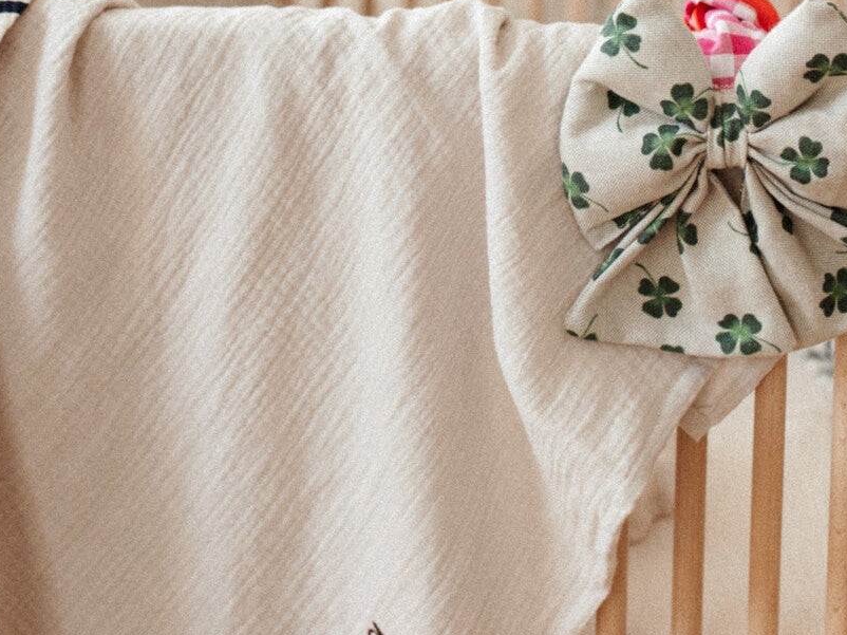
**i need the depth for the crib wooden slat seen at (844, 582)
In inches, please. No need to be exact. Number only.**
47

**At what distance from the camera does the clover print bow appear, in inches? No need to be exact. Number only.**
46

